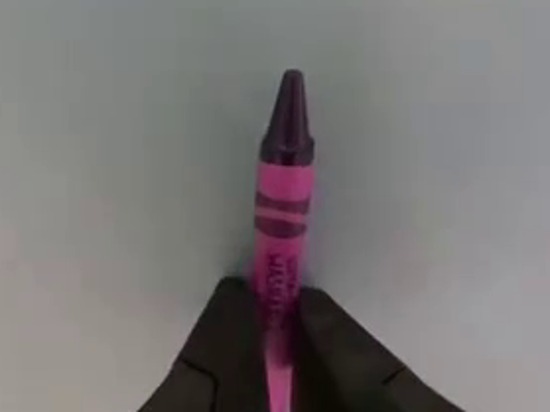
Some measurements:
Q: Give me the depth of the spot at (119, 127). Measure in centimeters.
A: 8.8
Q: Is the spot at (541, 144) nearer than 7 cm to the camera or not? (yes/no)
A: no
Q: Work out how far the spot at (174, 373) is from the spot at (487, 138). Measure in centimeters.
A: 5.5
